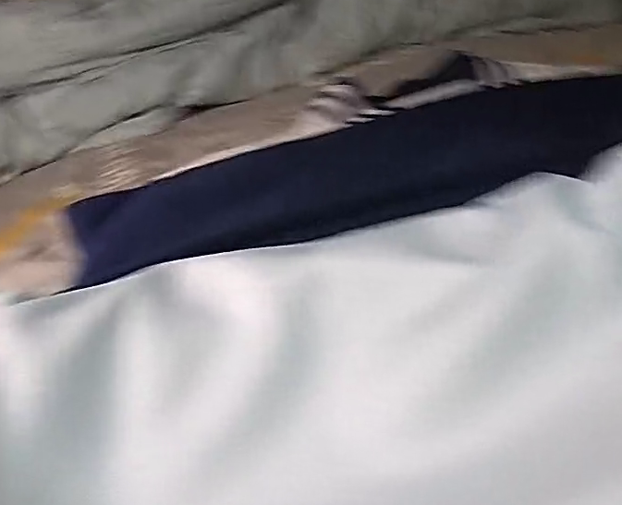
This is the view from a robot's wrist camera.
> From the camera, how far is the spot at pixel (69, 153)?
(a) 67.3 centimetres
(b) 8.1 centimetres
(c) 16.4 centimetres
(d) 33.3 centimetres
(a)
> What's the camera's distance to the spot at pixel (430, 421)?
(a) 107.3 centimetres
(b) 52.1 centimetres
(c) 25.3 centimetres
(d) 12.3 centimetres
(d)
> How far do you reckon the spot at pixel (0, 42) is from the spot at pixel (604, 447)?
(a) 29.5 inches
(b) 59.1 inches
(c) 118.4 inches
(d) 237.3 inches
(a)
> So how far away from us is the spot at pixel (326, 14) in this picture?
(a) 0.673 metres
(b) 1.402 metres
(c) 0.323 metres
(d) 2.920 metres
(a)
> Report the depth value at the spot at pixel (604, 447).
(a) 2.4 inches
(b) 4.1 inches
(b)
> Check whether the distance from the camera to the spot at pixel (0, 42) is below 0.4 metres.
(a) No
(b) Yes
(a)
